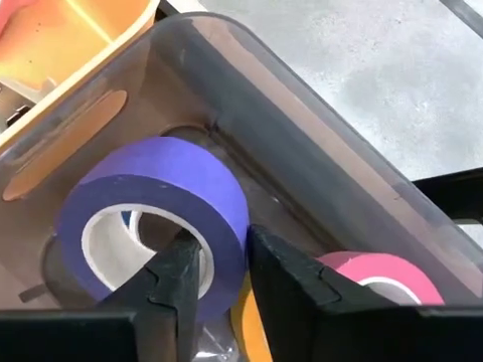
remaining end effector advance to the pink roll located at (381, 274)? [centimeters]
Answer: approx. 0.9 centimeters
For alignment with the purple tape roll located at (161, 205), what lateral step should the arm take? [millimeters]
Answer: left 21 millimeters
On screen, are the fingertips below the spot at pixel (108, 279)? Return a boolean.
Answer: false
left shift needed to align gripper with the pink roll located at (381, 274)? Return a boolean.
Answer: false
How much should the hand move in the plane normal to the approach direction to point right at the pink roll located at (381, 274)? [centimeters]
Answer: right 6.1 centimeters, then down 2.3 centimeters
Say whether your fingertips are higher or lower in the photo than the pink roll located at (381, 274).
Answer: higher
